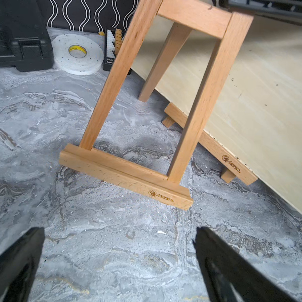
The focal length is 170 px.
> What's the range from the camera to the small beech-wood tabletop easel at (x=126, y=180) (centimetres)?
23.1 centimetres
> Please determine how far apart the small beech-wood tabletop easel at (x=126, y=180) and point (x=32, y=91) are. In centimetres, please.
24.6 centimetres
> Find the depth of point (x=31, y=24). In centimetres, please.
27.1 centimetres
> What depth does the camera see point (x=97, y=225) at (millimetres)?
244 millimetres
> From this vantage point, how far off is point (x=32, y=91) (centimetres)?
28.5 centimetres
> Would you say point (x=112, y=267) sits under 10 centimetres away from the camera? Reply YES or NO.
NO
